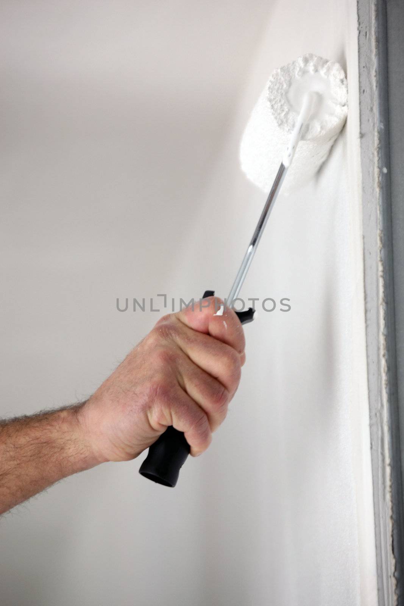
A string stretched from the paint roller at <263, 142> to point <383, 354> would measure 17.8 cm.
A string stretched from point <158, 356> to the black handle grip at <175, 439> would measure 5.1 cm.
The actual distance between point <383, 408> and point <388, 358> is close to 2.7 cm.
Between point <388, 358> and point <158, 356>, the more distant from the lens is point <158, 356>.
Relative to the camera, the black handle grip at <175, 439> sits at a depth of 39.5 cm.
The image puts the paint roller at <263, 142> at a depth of 45.2 cm.
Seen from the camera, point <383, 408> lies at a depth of 35.1 cm.
